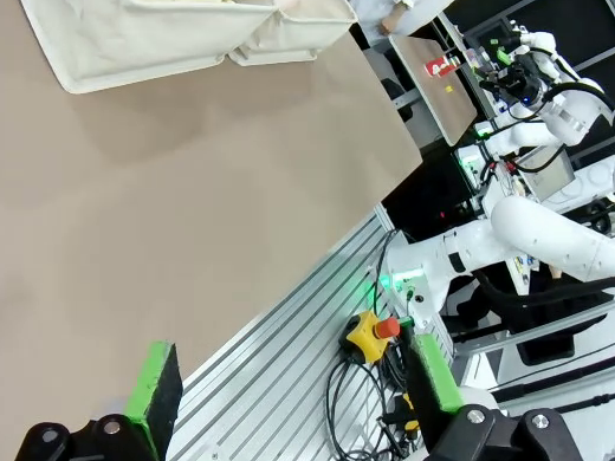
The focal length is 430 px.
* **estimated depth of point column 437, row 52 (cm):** 232
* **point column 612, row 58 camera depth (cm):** 336
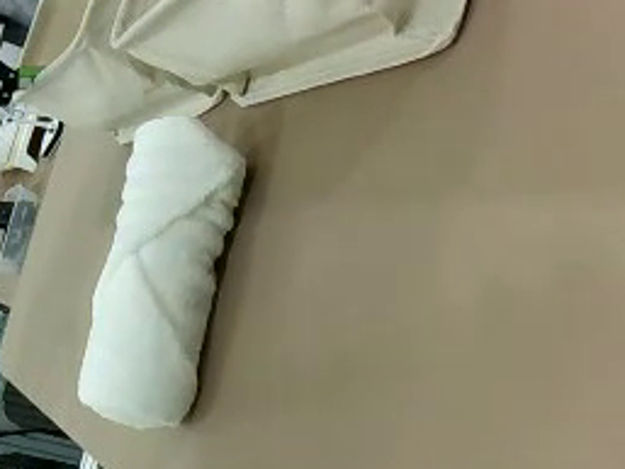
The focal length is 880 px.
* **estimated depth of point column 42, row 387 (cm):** 95
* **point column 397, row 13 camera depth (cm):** 47
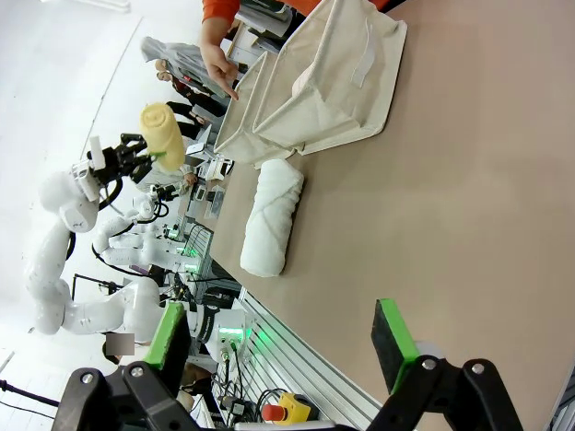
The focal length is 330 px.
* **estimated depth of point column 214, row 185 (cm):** 249
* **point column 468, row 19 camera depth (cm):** 34
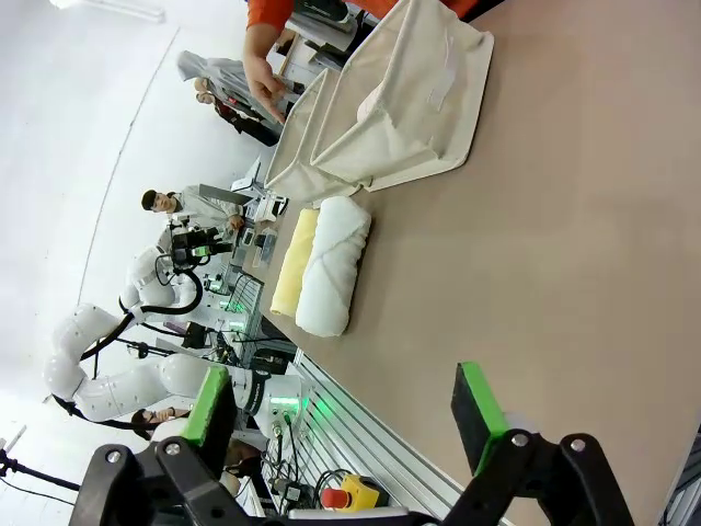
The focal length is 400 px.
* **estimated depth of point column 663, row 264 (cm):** 21
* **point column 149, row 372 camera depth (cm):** 87
